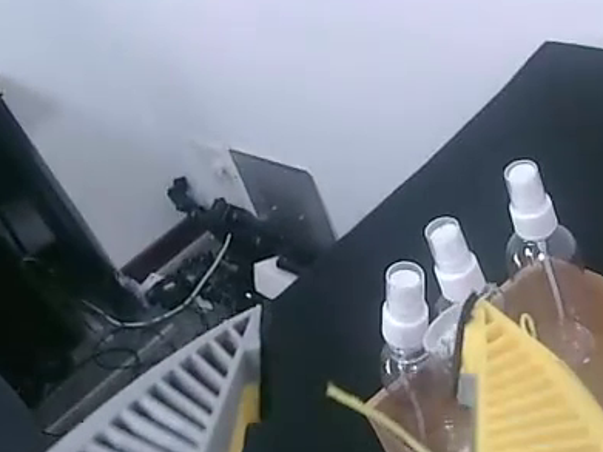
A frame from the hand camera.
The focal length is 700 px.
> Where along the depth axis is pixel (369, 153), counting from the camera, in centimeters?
About 103.9 cm.
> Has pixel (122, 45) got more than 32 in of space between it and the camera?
Yep.
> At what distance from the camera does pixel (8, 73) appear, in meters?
About 1.399 m.
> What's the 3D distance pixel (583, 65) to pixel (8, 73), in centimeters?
About 112.9 cm.
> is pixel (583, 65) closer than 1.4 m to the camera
Yep.
